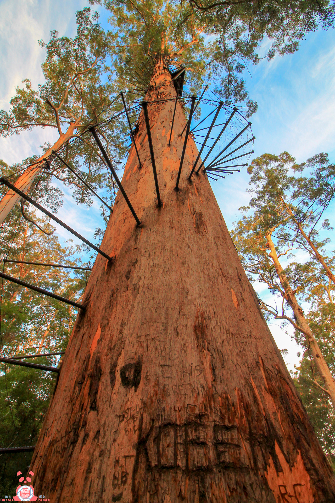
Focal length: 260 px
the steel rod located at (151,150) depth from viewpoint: 221 cm
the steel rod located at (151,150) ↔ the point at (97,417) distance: 199 cm
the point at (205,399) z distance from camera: 155 cm
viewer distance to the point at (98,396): 164 cm
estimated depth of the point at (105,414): 156 cm
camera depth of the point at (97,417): 156 cm
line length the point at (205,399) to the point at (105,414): 61 cm
